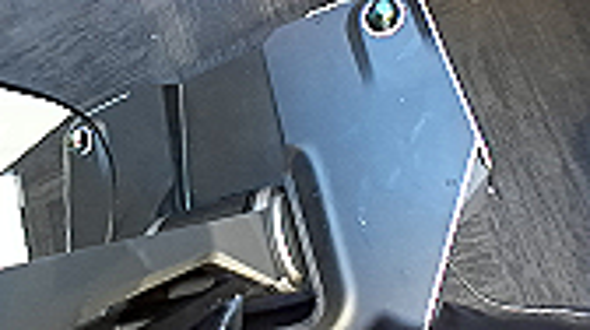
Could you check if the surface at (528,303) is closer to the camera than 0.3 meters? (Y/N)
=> N.
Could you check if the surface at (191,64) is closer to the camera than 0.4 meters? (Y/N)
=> N.
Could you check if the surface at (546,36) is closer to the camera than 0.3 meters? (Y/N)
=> N.
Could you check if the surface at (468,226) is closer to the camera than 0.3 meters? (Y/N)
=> N.
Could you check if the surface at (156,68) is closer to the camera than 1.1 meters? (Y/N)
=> Y.
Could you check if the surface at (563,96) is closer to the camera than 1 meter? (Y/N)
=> Y.
